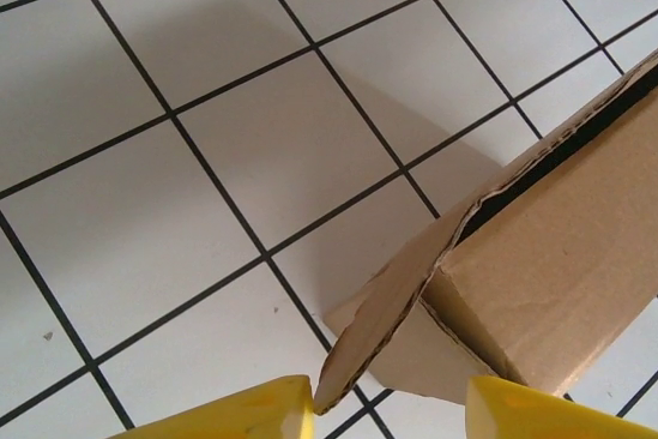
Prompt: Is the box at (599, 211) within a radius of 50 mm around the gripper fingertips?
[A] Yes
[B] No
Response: B

